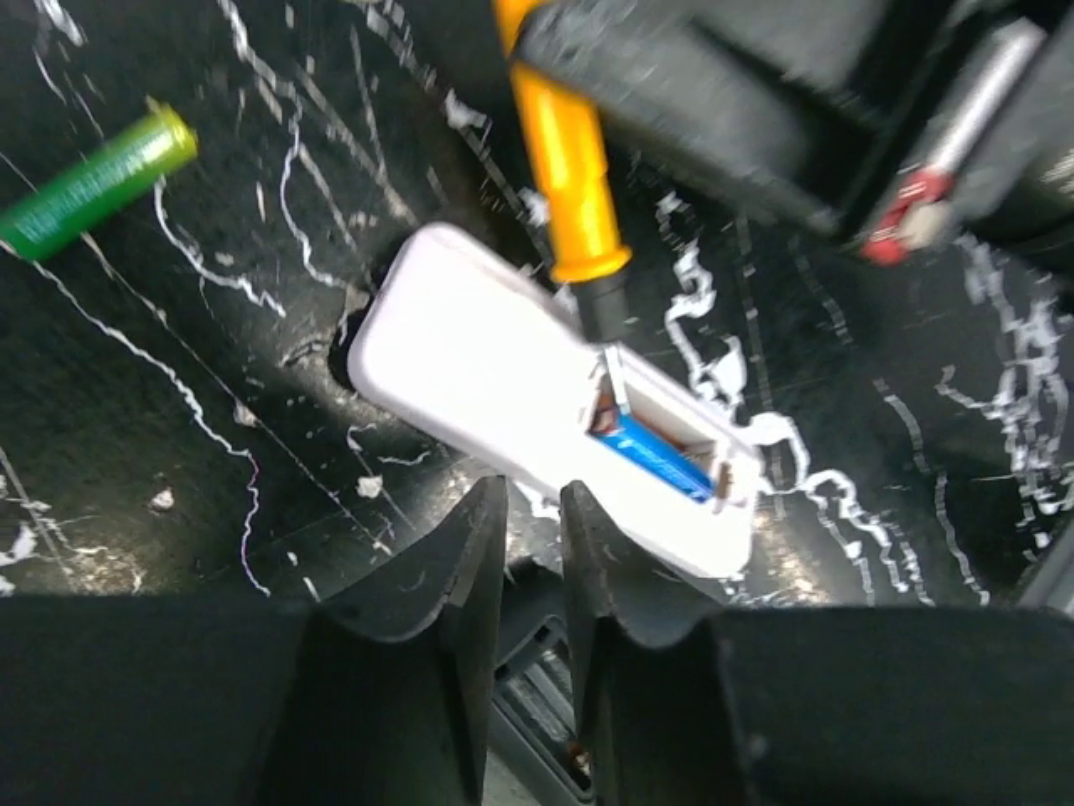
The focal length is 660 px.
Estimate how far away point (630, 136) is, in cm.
14.9
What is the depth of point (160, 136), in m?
0.138
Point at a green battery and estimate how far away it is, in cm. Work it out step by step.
Location: (158, 143)
Endpoints: (10, 246), (185, 126)
Apparent size = sqrt((185 - 10)^2 + (246 - 126)^2) = 212 px
Real size: about 4.2 cm
Distance = focal length * real size / apparent size = 660 * 4.2 / 212 = 13.1 cm
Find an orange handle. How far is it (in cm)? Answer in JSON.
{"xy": [561, 125], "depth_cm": 14.8}
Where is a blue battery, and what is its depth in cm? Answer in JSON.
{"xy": [616, 429], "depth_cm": 17.4}
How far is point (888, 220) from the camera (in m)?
0.138
